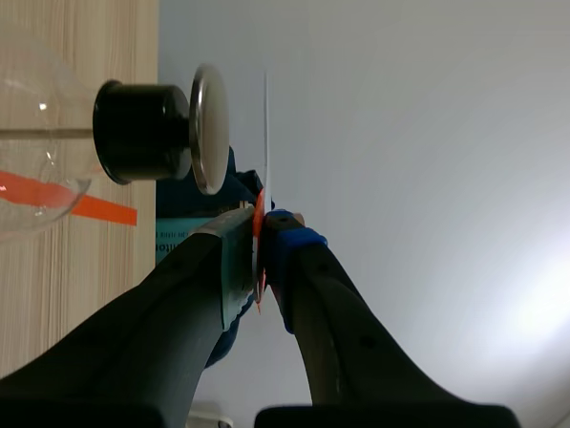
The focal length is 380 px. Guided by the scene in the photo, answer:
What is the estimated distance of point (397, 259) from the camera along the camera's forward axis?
125.3 cm

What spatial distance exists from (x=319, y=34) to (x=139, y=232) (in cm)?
62.8

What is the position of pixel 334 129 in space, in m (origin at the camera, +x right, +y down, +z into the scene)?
(0.129, -0.220, 0.968)

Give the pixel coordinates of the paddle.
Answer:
(267, 178)

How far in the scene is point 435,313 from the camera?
4.711 ft

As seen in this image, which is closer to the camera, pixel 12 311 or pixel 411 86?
pixel 12 311

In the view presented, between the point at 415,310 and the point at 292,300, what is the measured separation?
4.781 feet

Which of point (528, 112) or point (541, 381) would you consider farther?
point (541, 381)

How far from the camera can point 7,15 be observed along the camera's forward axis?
24.7 centimetres

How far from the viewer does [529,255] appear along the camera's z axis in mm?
1233

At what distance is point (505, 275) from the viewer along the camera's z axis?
1295 mm

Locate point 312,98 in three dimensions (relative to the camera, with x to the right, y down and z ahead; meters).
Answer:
(0.068, -0.284, 0.921)

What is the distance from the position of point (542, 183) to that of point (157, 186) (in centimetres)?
107.4

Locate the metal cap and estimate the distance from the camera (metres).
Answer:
(209, 129), 0.134 metres

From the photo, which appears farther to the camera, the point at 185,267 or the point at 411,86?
the point at 411,86

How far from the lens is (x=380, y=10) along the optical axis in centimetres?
80.5

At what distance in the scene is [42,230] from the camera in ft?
0.890

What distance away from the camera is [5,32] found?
9.62 inches

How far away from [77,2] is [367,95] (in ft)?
2.323
